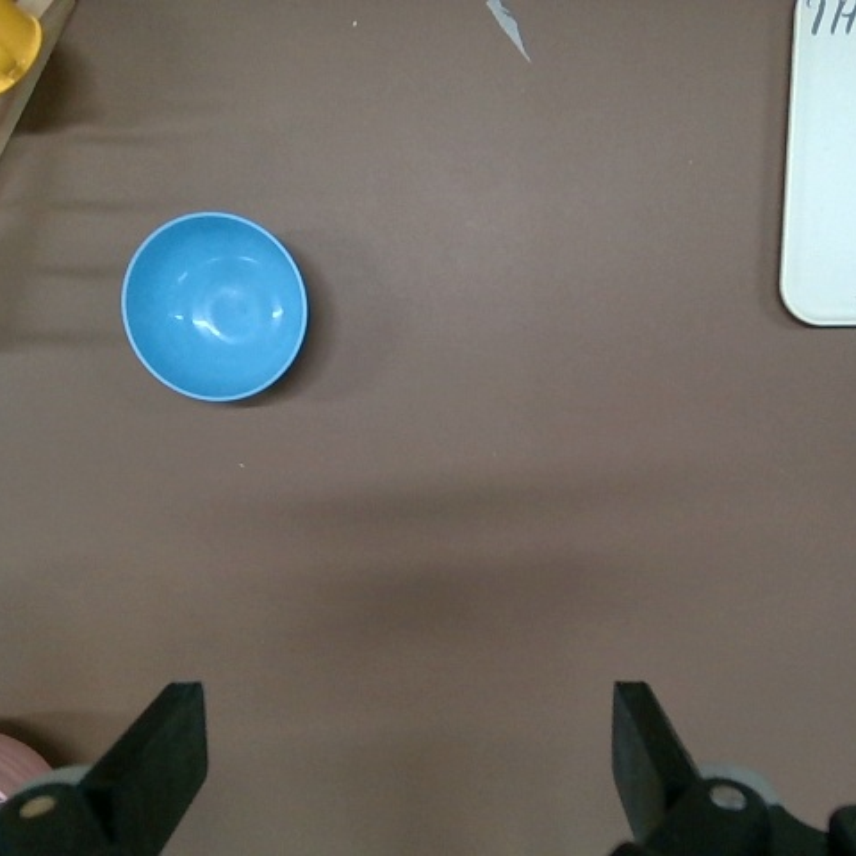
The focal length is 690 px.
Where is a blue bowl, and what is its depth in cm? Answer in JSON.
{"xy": [213, 302], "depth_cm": 52.9}
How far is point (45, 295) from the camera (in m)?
0.540
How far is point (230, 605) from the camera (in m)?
0.572
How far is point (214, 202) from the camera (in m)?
0.530
